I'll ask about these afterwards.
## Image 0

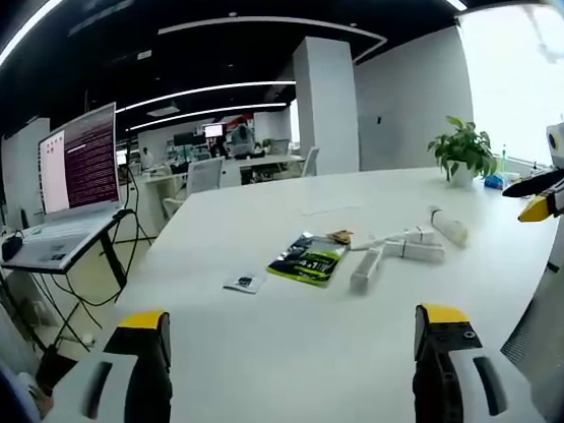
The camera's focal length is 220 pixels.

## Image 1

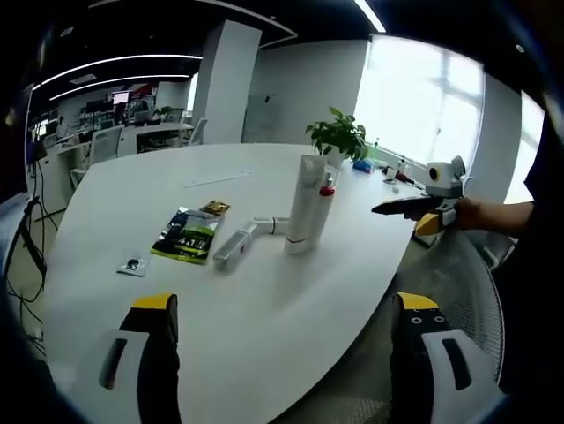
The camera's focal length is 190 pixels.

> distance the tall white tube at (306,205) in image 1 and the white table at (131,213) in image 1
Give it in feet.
1.4ft
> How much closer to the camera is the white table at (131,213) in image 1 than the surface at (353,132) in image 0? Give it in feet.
8.9ft
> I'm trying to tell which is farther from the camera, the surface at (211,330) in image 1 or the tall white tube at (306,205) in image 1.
the tall white tube at (306,205) in image 1
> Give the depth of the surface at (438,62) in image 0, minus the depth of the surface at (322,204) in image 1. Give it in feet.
4.8ft
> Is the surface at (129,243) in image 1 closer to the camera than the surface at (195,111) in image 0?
yes
